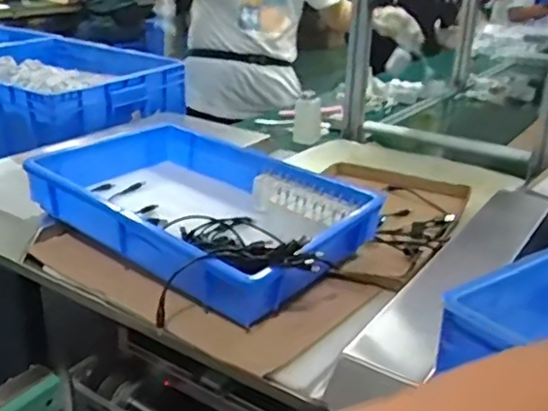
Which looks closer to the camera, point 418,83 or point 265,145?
point 265,145

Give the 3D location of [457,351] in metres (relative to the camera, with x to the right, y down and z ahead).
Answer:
(0.160, 0.128, 0.551)

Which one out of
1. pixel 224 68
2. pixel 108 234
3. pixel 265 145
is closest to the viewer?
pixel 108 234

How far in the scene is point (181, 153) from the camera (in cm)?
105.1

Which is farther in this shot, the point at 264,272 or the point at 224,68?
the point at 224,68

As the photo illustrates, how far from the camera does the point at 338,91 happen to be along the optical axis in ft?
5.89

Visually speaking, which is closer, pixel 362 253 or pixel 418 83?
pixel 362 253

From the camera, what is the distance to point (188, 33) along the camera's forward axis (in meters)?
1.77

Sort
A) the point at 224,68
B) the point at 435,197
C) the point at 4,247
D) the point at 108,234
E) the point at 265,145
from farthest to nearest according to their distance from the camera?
1. the point at 224,68
2. the point at 265,145
3. the point at 435,197
4. the point at 4,247
5. the point at 108,234

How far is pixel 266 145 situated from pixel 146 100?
0.30 meters

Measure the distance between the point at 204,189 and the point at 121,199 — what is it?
0.13 meters

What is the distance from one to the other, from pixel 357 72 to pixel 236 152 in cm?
74.2

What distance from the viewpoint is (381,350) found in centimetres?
175.7

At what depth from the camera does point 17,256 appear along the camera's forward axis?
846mm

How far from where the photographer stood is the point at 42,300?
0.91 metres

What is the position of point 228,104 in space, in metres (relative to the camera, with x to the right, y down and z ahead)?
(-0.129, -0.286, 1.768)

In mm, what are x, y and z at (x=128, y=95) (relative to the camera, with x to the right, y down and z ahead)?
(-318, -241, 1366)

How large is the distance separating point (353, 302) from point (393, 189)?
360 millimetres

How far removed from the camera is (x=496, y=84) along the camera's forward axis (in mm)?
2056

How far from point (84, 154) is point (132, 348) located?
32.6cm

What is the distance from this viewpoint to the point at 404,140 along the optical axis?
1.46 m

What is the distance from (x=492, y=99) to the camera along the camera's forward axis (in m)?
1.94

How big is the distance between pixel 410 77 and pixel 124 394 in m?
1.37
